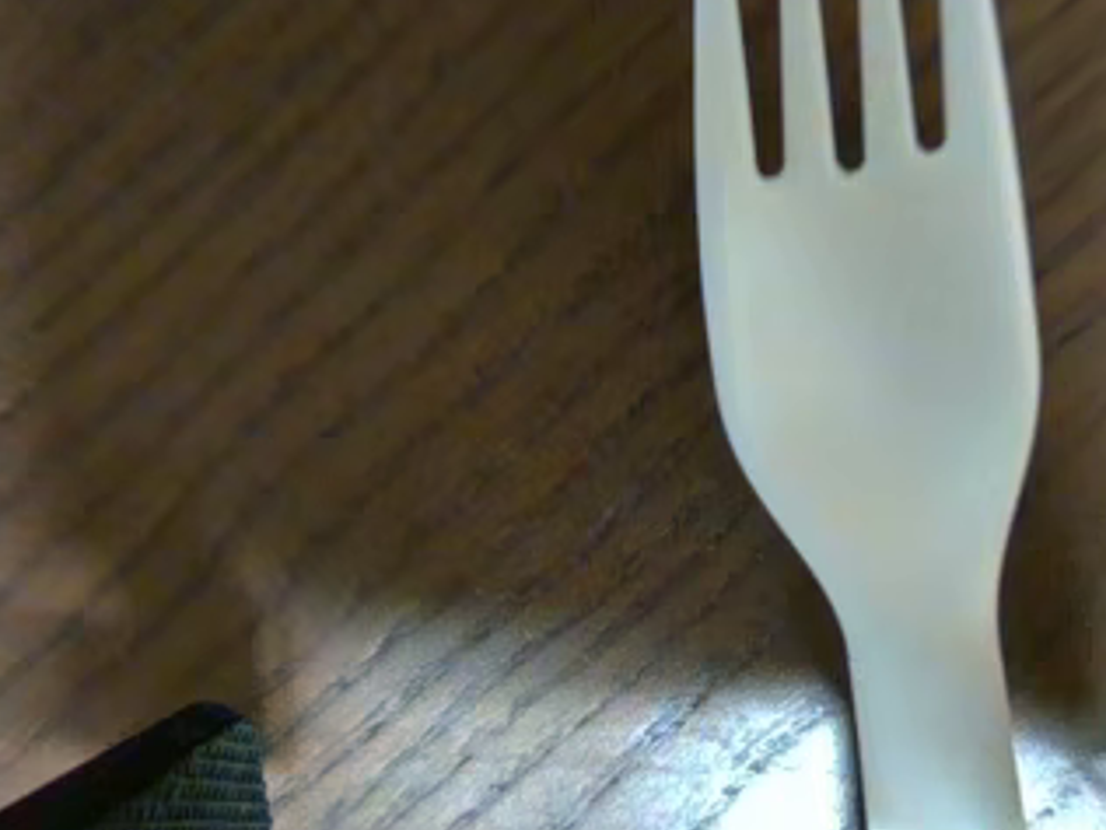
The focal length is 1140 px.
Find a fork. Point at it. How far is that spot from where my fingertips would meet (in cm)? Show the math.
Where the fingertips would meet: pixel (687, 808), depth ≈ 9.5 cm
Fork: pixel (866, 274), depth ≈ 9.0 cm
Ahead = object depth − fingertip depth = 9.0 − 9.5 = -0.5 cm
Right of the fingertips ≈ 1.4 cm
Down from the fingertips ≈ -4.4 cm
Straight-line distance = √(ahead² + right² + down²) = √((-0.5)² + 1.4² + (-4.4)²) = 4.6 cm
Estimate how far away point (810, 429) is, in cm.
9.3
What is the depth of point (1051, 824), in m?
0.103
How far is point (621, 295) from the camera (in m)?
0.093
